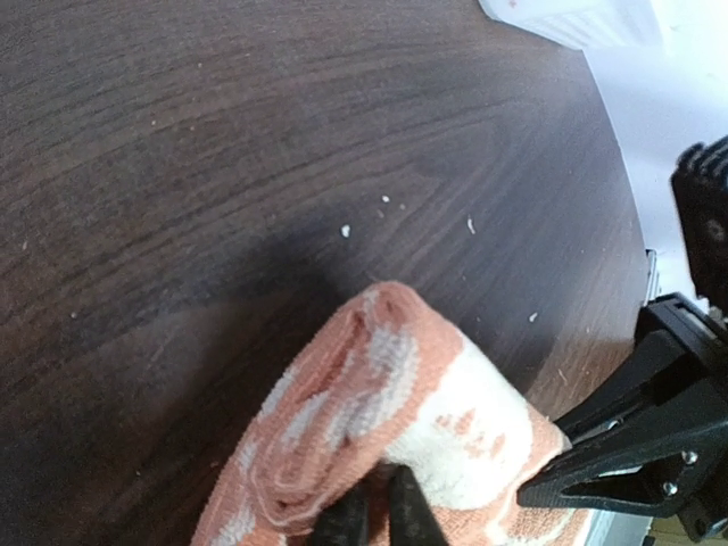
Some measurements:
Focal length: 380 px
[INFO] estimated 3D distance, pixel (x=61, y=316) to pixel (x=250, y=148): 6.6 cm.
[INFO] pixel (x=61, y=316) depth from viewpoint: 6.6 cm.
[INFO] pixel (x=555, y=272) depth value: 21.7 cm.
